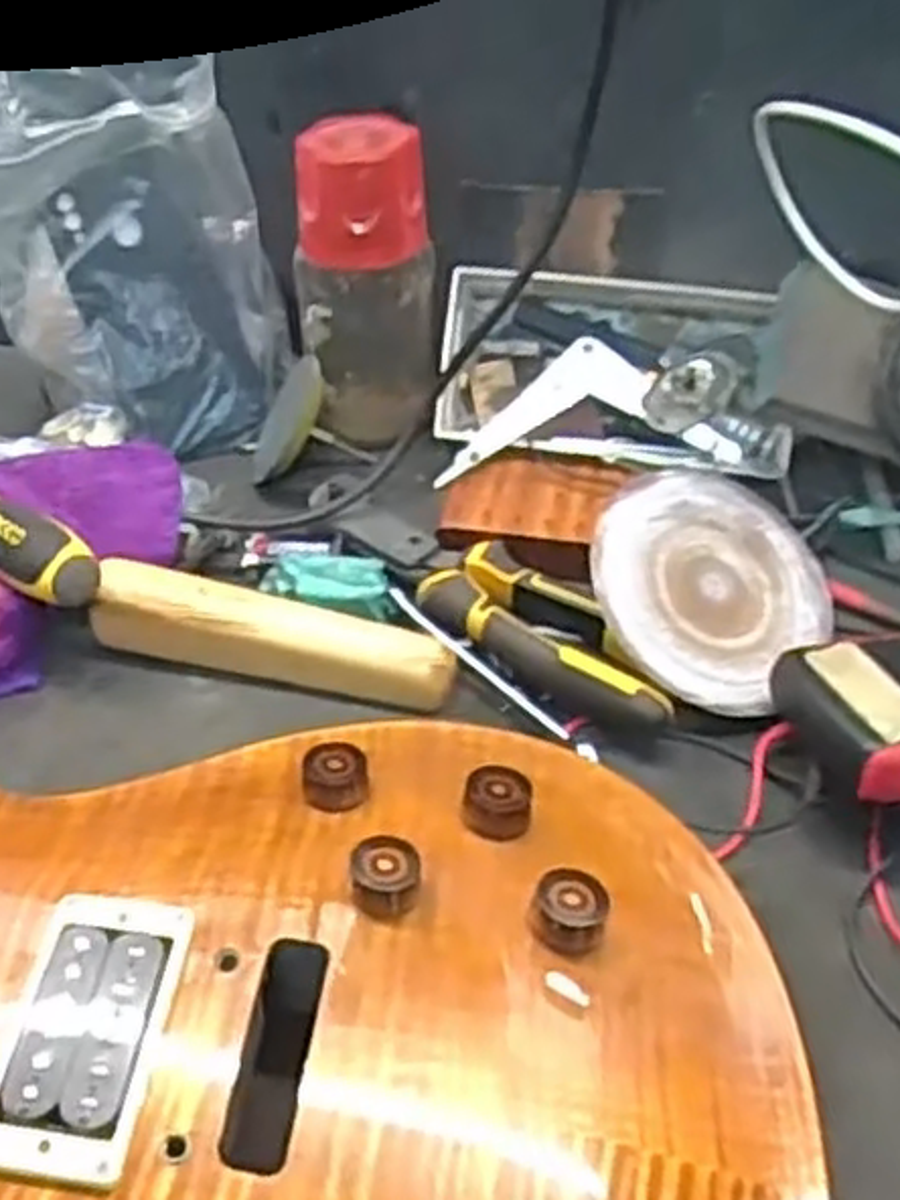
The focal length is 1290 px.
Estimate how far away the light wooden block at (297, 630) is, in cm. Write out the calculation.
Endpoints: (94, 600), (455, 681)
True size ≈ 16.6 cm
Size in the image = √((455 - 94)² + (681 - 600)²) = 370 px
Depth = focal length · true size / size in the image = 1290 · 16.6 / 370 = 57.9 cm
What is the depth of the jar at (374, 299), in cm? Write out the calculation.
Endpoints: (368, 111), (366, 447)
True size ≈ 17.7 cm
Size in the image = √((368 - 366)² + (447 - 111)²) = 336 px
Depth = focal length · true size / size in the image = 1290 · 17.7 / 336 = 68.0 cm
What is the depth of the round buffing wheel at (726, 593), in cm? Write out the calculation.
Endpoints: (629, 484), (827, 643)
True size ≈ 11.3 cm
Size in the image = √((827 - 629)² + (643 - 484)²) = 254 px
Depth = focal length · true size / size in the image = 1290 · 11.3 / 254 = 57.4 cm
